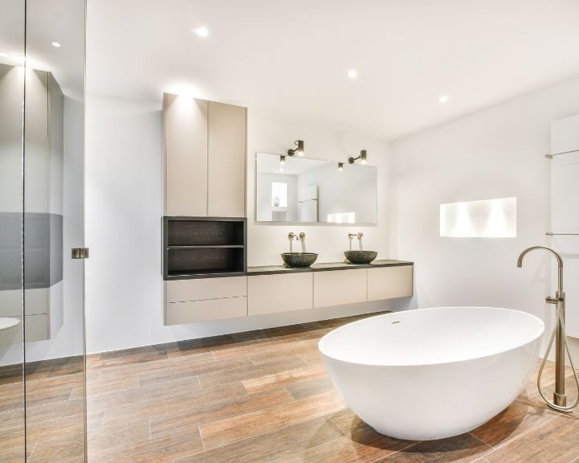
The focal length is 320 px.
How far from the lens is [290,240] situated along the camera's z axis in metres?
3.96

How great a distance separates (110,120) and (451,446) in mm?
3728

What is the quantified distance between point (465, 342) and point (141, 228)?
3171 mm

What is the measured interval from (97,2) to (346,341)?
257cm

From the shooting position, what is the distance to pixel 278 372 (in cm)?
263

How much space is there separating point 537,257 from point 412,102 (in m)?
1.90

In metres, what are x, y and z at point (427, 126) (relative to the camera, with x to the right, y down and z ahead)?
(1.73, -1.32, 4.00)

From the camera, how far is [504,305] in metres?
3.21

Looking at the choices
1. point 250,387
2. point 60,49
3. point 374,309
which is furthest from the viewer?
point 374,309

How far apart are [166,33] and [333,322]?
3472mm

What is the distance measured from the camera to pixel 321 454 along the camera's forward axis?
164 cm

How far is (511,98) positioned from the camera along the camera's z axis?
314 centimetres

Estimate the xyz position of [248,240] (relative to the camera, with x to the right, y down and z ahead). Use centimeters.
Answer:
(-49, 11, 374)

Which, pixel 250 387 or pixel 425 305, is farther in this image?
pixel 425 305

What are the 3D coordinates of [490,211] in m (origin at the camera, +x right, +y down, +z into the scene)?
(2.19, -0.22, 3.46)

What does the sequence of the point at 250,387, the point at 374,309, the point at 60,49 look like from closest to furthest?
the point at 60,49, the point at 250,387, the point at 374,309

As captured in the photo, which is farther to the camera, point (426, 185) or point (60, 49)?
point (426, 185)

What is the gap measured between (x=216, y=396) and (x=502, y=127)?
11.9 feet

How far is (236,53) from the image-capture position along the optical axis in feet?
7.84

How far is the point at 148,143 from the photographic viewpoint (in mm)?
3262

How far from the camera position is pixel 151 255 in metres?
3.27

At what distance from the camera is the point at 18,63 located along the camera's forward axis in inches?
32.3

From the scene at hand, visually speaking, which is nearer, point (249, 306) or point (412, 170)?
point (249, 306)
